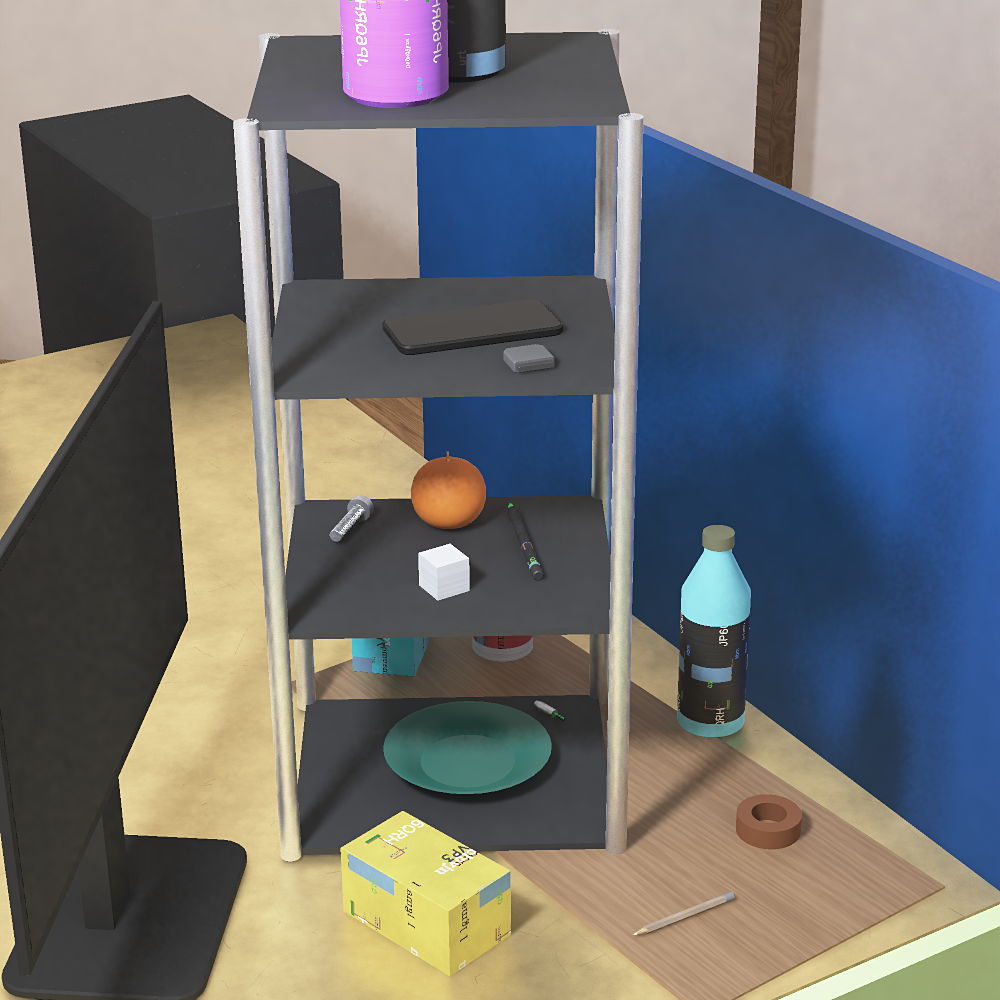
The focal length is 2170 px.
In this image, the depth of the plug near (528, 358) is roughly 6 feet.
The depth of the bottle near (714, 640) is 7 feet.
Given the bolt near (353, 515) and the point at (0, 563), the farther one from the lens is the bolt near (353, 515).
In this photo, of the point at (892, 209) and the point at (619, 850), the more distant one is the point at (892, 209).
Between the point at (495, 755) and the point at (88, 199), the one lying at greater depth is the point at (88, 199).
